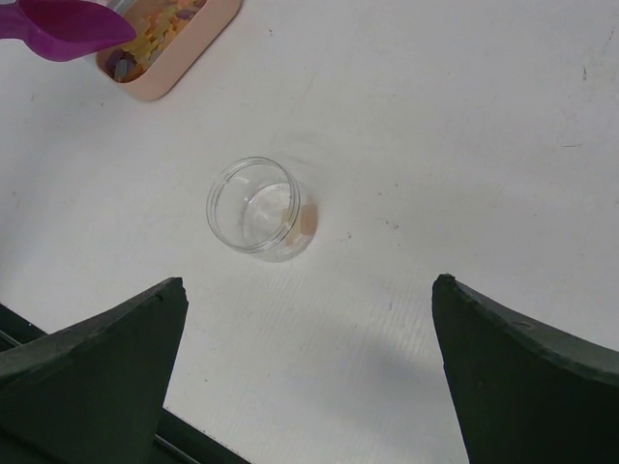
Query: Quick one: depth of the candies at (157, 34)? [inches]
Result: It's 20.2 inches away.
Query: Range to the point at (397, 355)? [inches]
Result: About 13.3 inches.
Query: Compare the depth of the point at (536, 143) and the point at (161, 240). Which is farther?
Result: That's the point at (161, 240).
Query: Say whether the point at (53, 398) is located less than 4.6 inches from the camera that shot this.
Result: yep
Query: How far apart, point to point, are the point at (53, 398) and the candies at (157, 34)? [inches]
Result: I get 21.2 inches.
Query: The point at (480, 202): how much farther than the point at (598, 362)? [inches]
Result: Depth difference is 11.0 inches.
